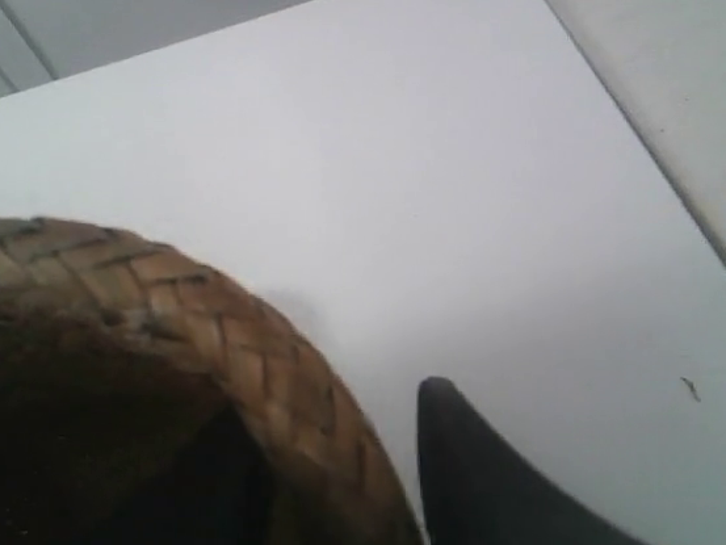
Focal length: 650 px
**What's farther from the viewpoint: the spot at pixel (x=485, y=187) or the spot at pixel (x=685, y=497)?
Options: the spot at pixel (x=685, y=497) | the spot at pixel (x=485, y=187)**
the spot at pixel (x=485, y=187)

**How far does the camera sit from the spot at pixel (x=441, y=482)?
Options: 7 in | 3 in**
3 in

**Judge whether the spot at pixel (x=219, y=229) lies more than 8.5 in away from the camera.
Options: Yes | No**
Yes

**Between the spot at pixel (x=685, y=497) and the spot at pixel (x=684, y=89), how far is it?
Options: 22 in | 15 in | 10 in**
10 in

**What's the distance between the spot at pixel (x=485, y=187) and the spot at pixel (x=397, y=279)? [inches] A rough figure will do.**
3 in

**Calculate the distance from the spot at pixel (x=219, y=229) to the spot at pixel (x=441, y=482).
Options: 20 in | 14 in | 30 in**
14 in

